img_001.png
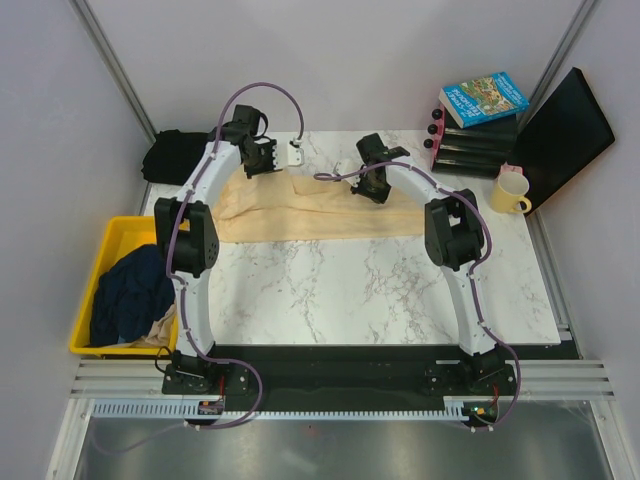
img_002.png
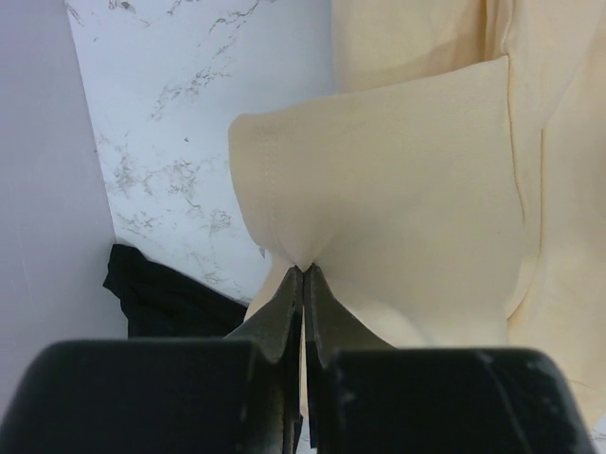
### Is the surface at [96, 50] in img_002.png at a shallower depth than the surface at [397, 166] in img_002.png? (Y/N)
N

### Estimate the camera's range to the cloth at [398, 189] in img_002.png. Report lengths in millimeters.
175

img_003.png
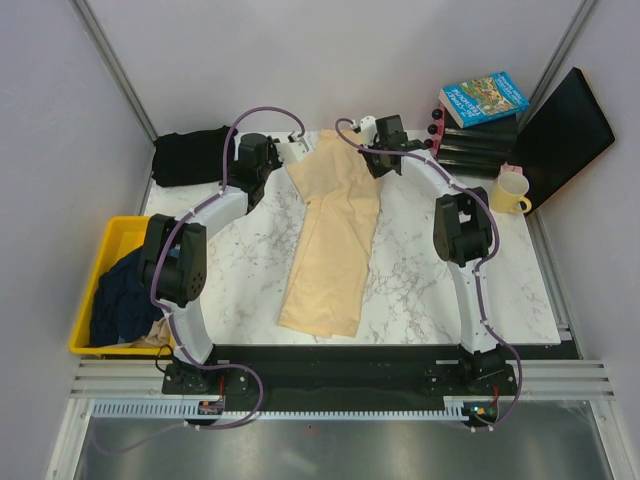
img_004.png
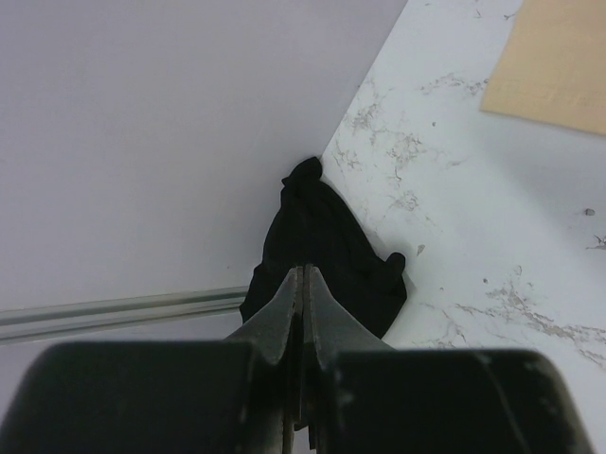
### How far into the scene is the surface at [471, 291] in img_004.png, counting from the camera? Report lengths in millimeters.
275

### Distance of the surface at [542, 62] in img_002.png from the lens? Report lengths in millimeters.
156

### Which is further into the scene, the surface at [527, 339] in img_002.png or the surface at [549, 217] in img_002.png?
surface at [527, 339] in img_002.png

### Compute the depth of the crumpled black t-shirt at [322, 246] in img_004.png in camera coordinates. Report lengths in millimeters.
382

